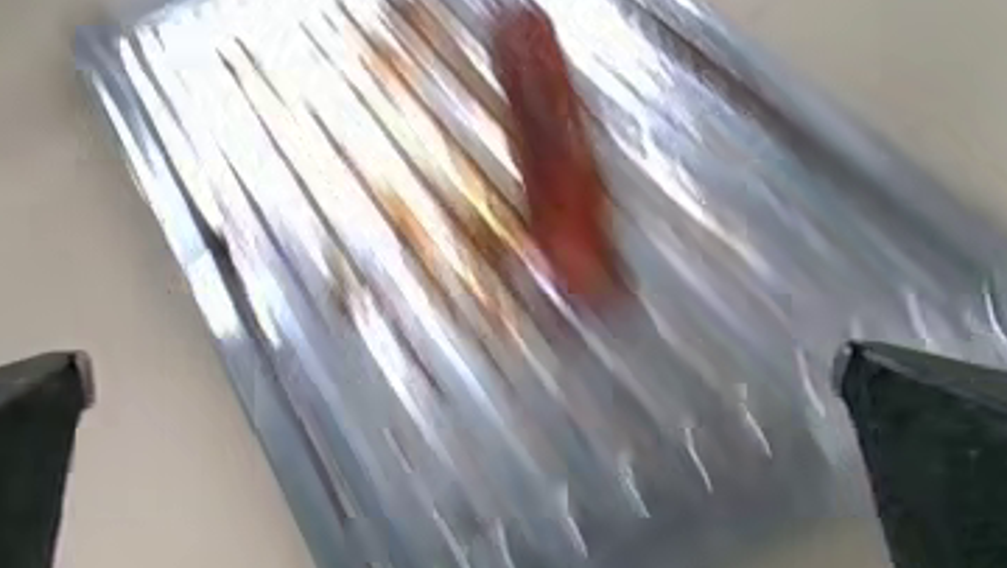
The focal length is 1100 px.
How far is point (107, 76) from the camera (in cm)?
30.6
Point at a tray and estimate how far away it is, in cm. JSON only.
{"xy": [504, 463], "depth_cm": 20.2}
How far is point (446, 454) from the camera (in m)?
0.204
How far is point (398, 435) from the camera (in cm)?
20.9
